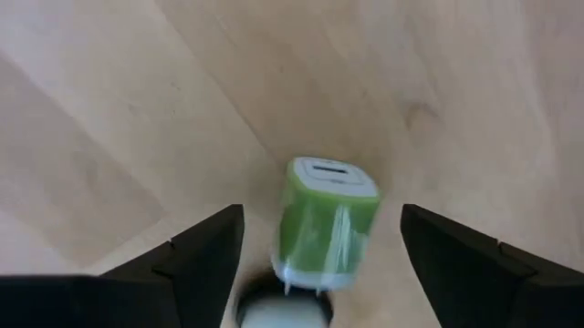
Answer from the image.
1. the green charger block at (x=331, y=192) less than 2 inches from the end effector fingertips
yes
